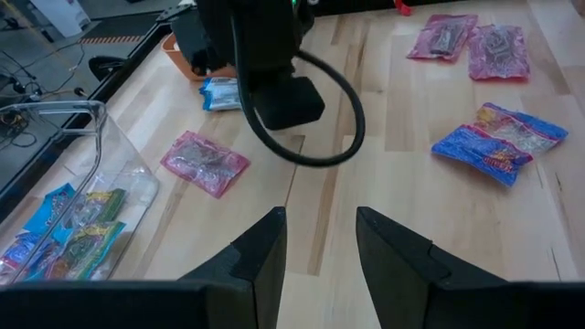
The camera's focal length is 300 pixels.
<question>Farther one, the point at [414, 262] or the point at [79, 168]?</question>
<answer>the point at [79, 168]</answer>
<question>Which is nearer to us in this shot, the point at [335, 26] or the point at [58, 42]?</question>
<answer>the point at [335, 26]</answer>
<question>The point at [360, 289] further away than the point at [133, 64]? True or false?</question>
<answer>false</answer>
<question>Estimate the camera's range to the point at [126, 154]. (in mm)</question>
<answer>305 millimeters</answer>
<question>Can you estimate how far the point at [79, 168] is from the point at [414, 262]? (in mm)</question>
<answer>458 millimeters</answer>
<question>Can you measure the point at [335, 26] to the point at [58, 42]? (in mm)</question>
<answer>4026 millimeters</answer>
